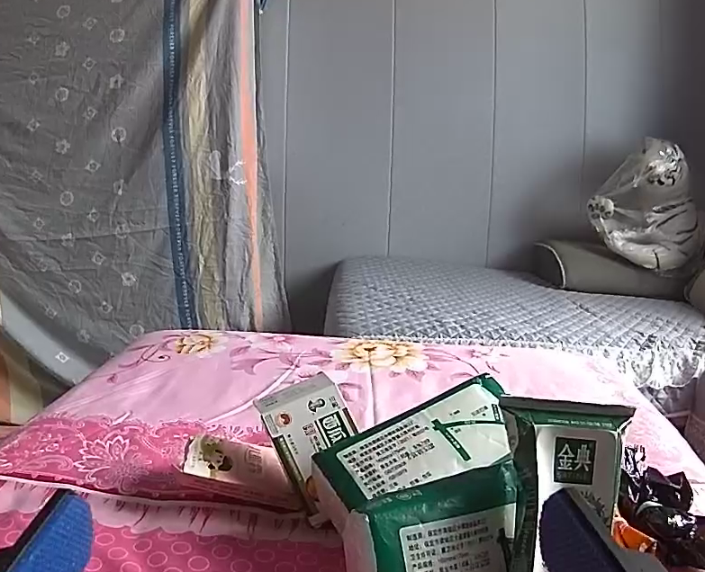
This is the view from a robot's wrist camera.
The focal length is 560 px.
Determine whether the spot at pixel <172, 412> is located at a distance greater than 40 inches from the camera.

No.

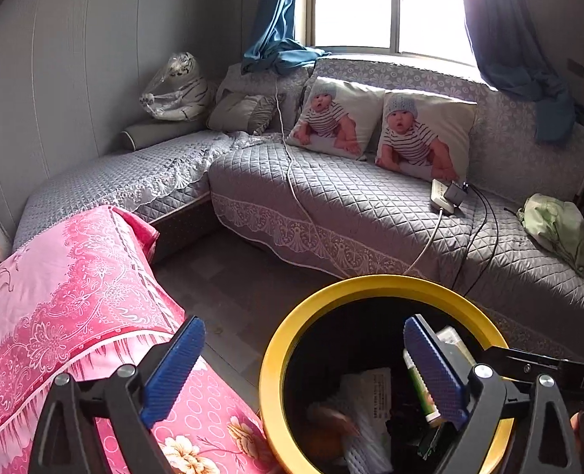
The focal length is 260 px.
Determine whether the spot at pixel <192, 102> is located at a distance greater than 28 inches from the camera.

Yes.

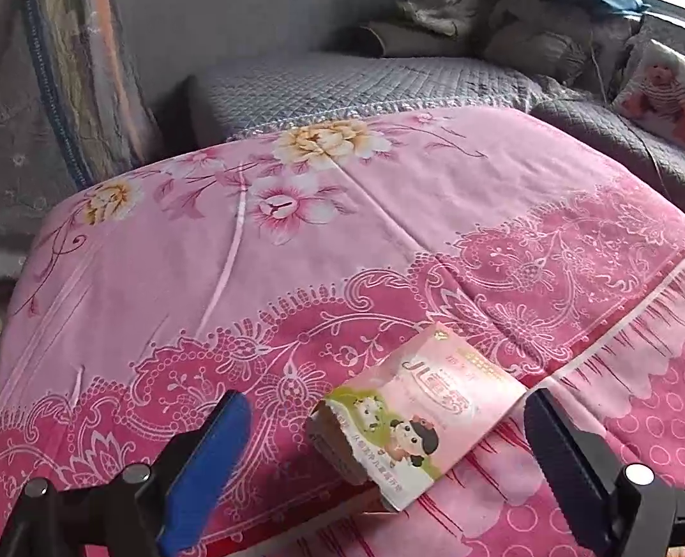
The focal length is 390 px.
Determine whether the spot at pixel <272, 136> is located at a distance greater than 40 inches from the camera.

No.

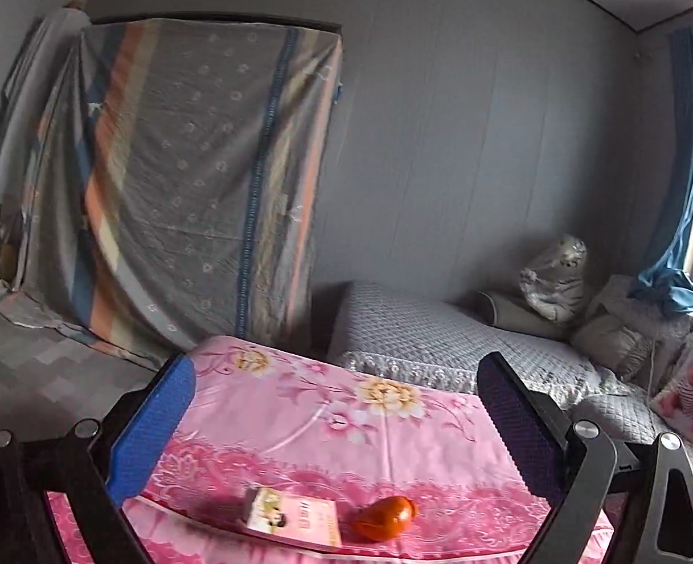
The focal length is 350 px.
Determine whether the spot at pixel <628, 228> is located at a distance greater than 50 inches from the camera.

Yes.

